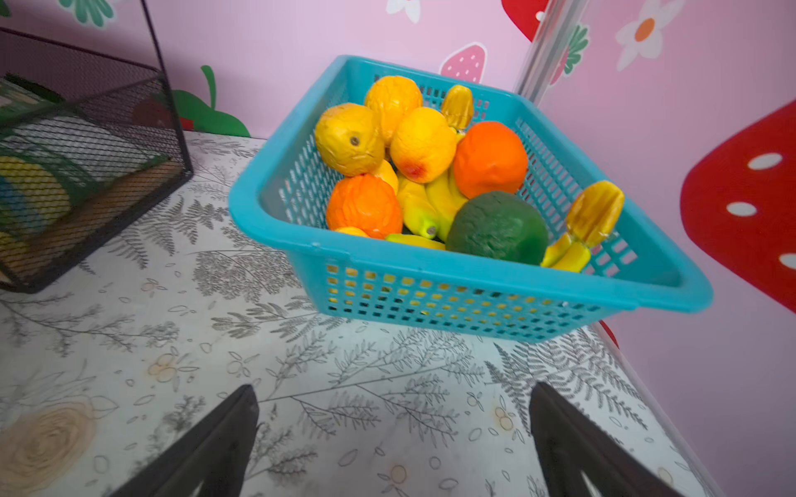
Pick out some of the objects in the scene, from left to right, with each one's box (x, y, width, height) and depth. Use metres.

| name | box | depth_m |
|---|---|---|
| turquoise plastic basket | [230, 56, 483, 286] | 0.160 |
| yellow lemon | [315, 103, 70, 73] | 0.198 |
| orange fruit | [326, 174, 77, 65] | 0.218 |
| yellow lemon | [365, 76, 58, 71] | 0.307 |
| yellow lemon | [371, 159, 27, 35] | 0.267 |
| yellow banana | [385, 234, 60, 16] | 0.220 |
| yellow lemon | [391, 107, 66, 76] | 0.267 |
| yellow banana | [397, 171, 43, 68] | 0.239 |
| yellow banana | [425, 168, 34, 73] | 0.297 |
| yellow banana | [441, 85, 33, 45] | 0.315 |
| dark green avocado | [446, 191, 102, 74] | 0.171 |
| orange fruit | [453, 122, 76, 77] | 0.266 |
| yellow banana | [540, 232, 32, 36] | 0.232 |
| yellow banana | [552, 242, 39, 31] | 0.211 |

